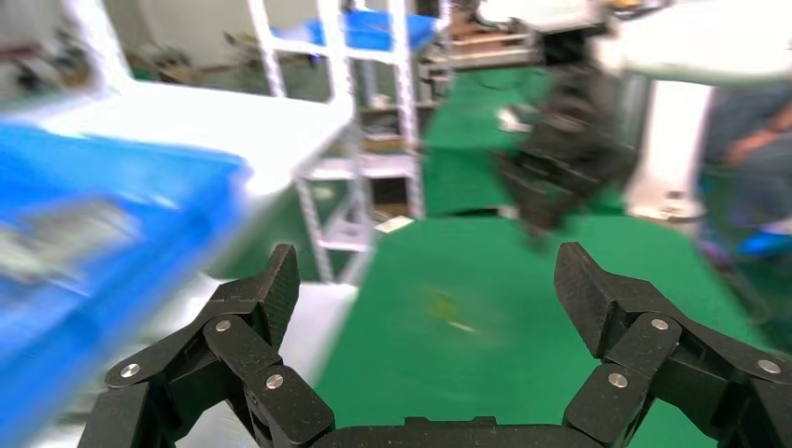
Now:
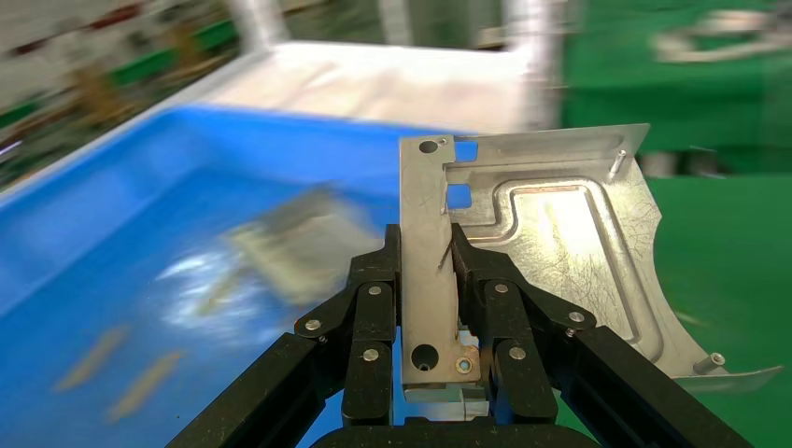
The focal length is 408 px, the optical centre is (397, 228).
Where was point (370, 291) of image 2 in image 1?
on the gripper
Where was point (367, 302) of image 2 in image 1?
on the gripper
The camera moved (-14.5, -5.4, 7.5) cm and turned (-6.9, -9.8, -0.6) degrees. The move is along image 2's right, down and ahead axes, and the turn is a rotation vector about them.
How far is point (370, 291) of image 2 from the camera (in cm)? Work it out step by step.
Same point in image 1: it moves with the camera, so can't triangulate
Depth ≈ 12.1 cm
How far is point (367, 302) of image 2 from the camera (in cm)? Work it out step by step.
Same point in image 1: it moves with the camera, so can't triangulate
Depth ≈ 11.5 cm
